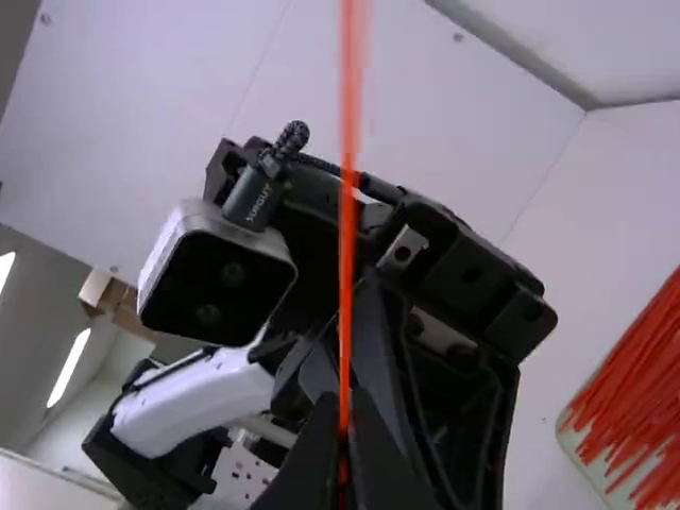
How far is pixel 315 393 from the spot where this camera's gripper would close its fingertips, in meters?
0.042

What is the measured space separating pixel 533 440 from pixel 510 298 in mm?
512

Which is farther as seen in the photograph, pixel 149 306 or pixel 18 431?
pixel 18 431

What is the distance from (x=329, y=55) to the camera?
0.780 metres

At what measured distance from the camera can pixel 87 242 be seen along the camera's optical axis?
861 millimetres

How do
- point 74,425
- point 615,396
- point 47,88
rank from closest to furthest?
point 615,396, point 47,88, point 74,425

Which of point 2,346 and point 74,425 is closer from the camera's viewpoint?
point 2,346

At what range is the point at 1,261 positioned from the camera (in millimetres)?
2828

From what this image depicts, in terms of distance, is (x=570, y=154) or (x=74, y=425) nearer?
(x=570, y=154)

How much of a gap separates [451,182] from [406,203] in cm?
73.8

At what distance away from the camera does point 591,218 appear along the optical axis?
665 millimetres

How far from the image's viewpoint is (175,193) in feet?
2.753

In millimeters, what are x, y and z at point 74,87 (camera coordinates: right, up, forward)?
(-510, 330, 789)

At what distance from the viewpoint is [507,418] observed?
0.130m

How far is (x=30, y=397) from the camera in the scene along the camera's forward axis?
4098 millimetres

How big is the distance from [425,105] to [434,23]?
14.5cm

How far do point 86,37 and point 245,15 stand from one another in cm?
30.2

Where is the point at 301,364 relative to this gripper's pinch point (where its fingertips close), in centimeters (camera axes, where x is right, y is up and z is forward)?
(-1.5, -0.4, 5.8)

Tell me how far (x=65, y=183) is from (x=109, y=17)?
32.8 cm

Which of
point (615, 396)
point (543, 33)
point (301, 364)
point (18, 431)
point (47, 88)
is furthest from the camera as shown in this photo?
point (18, 431)

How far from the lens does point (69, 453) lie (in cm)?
484.1

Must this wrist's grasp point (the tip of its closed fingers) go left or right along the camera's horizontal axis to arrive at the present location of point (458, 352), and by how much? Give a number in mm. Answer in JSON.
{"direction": "right", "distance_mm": 39}

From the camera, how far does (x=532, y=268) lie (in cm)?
74.0

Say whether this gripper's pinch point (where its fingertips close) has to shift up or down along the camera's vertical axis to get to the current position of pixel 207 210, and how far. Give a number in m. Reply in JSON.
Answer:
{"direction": "up", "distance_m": 0.050}

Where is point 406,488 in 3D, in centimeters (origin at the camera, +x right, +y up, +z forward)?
(0.9, -3.1, 5.6)

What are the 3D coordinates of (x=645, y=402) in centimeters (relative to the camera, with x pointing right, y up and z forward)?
(32.6, -15.3, 44.3)

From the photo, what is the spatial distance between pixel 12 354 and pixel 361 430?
14.451 ft
